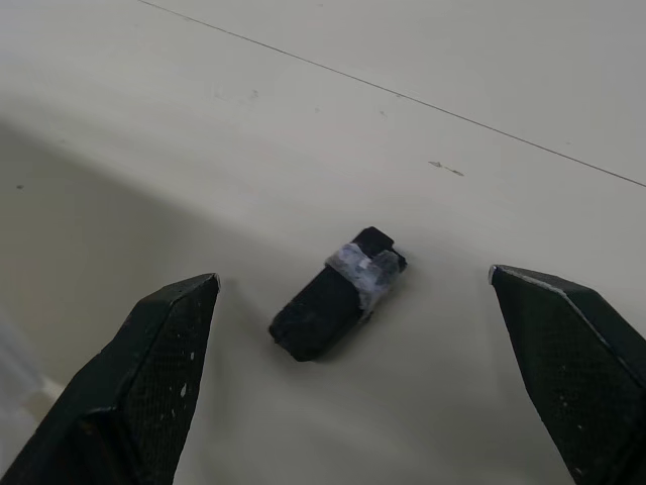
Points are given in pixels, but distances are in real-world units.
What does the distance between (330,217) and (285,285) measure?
0.086 ft

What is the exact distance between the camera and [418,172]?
133mm

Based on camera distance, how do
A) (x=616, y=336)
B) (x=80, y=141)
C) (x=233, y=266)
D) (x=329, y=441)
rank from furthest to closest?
(x=80, y=141) > (x=233, y=266) > (x=329, y=441) > (x=616, y=336)

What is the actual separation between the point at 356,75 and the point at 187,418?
134mm

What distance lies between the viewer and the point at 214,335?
0.107 meters

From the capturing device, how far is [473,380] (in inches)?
3.88

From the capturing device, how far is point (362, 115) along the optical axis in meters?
0.147

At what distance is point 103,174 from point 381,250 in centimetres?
9.9

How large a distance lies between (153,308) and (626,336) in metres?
0.080

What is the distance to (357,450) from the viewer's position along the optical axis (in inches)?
3.74

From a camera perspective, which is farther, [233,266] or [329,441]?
[233,266]

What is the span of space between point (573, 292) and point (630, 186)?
0.087m

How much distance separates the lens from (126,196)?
13.2 centimetres

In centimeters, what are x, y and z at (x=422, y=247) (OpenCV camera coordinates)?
(3.1, 0.1, 11.8)

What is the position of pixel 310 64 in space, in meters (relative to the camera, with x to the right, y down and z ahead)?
(-0.003, -0.072, 0.160)

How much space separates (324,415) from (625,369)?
64 mm

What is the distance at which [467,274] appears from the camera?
11.3cm

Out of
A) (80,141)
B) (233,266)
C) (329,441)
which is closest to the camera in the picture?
(329,441)

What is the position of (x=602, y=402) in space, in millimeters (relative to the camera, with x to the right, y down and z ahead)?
(45, 25, 63)

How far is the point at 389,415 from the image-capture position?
98 millimetres

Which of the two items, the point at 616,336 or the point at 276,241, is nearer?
the point at 616,336

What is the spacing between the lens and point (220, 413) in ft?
0.318
